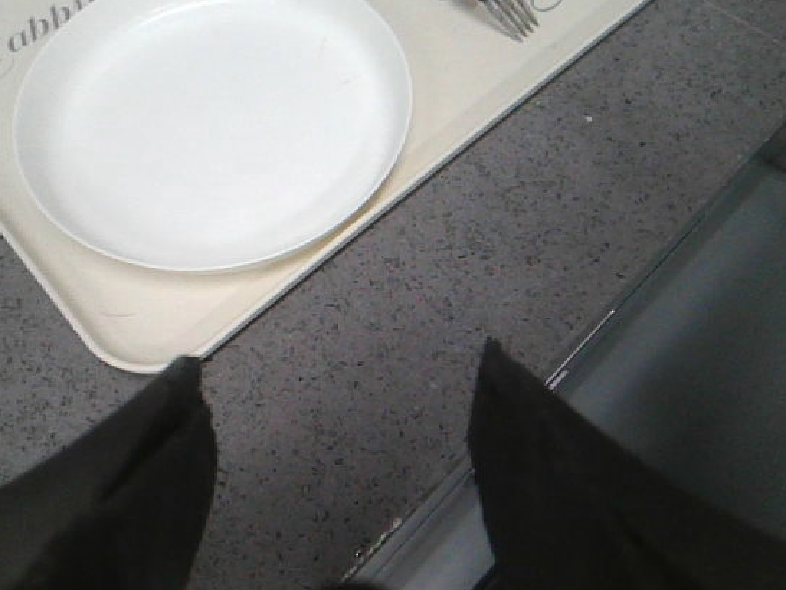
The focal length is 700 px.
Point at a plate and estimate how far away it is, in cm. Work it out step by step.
Pixel: (213, 115)
Edges: (14, 149), (409, 83)
Size in the image = √((409 - 14)² + (149 - 83)²) = 400 px
Actual size ≈ 18.3 cm
Depth = focal length · actual size / size in the image = 700 · 18.3 / 400 = 32.0 cm
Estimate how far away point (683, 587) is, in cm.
6.4
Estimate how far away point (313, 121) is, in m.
0.343
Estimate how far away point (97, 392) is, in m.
0.284
